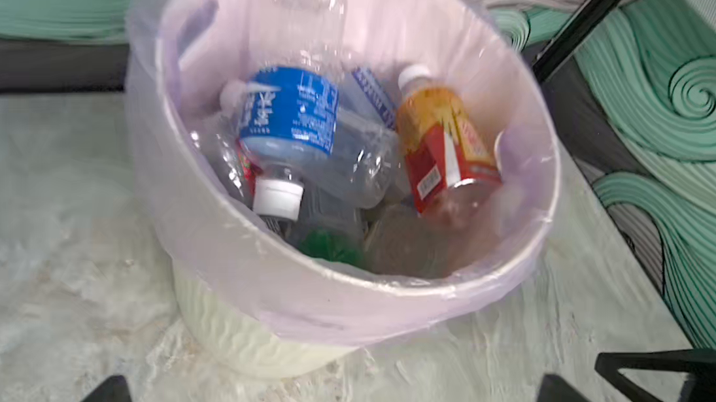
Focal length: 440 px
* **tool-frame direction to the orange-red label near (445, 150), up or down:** down
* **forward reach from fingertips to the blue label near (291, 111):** 20.7 cm
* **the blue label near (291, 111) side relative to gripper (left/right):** left
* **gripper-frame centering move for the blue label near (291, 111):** left 2.5 cm, down 2.7 cm
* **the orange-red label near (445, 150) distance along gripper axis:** 22.3 cm
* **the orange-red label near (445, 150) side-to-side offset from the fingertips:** right 8.5 cm
